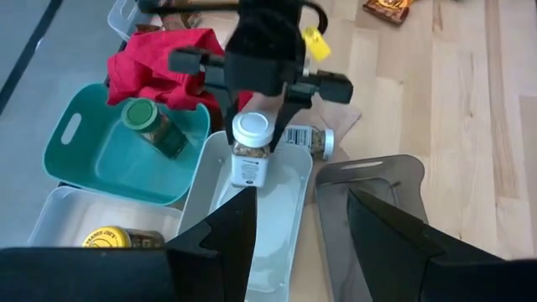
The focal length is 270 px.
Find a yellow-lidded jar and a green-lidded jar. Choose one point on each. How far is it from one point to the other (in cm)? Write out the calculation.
Yellow-lidded jar: at (109, 236), depth ≈ 28.7 cm
Green-lidded jar: at (144, 118), depth ≈ 33.0 cm
Offset across the image ≈ 13.2 cm
Depth offset = 33.0 - 28.7 = 4.3 cm
Distance = √(offset across the image² + depth offset²) = √(13.2² + 4.3²) = 13.9 cm
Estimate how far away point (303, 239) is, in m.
0.384
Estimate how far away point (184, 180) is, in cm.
41.4
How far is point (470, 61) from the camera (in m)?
0.471
